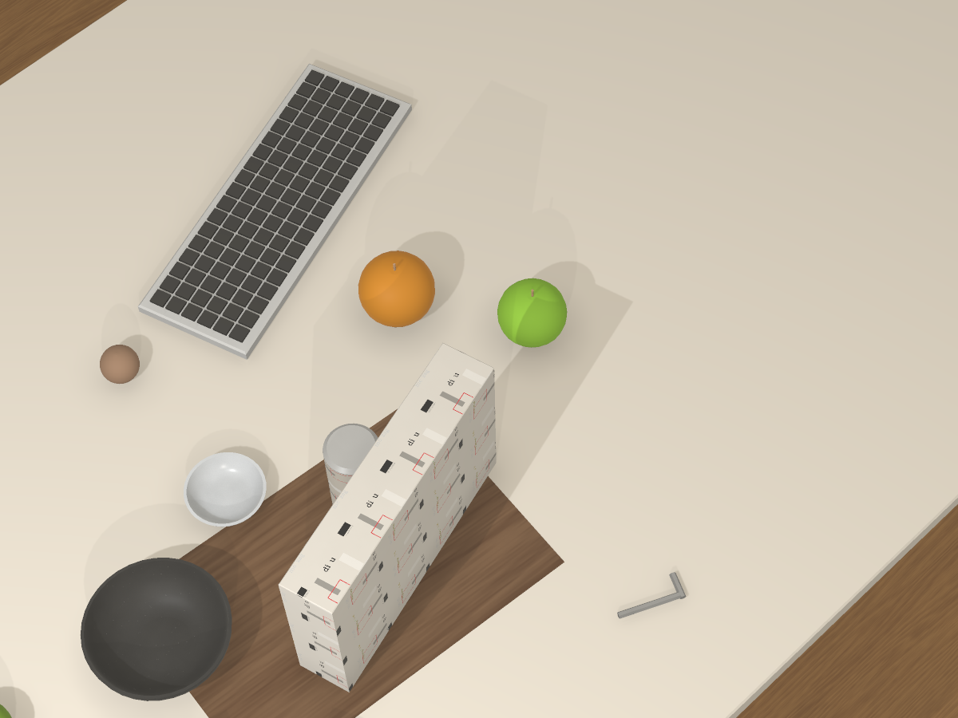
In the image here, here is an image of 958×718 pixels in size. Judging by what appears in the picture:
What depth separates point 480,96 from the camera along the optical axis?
2.10 m

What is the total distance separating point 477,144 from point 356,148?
0.13 meters

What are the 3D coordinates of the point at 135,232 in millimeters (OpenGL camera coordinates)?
(-367, 135, -2010)

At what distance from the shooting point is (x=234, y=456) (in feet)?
6.07

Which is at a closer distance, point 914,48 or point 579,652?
point 579,652

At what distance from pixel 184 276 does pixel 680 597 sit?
614 mm

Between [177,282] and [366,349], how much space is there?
21.2cm

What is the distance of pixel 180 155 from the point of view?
206.0 centimetres

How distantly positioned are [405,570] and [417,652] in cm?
8.8

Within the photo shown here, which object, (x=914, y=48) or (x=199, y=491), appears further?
(x=914, y=48)

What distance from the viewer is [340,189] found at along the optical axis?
201.3 cm

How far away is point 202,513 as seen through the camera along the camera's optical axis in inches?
72.04

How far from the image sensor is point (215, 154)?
2.06 meters

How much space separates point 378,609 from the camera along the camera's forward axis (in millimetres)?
1706

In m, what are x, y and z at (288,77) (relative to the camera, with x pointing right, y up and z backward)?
(-0.213, 0.316, -2.112)

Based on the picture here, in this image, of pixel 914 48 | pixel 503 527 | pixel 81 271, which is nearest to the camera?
pixel 503 527

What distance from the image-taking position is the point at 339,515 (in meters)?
1.63
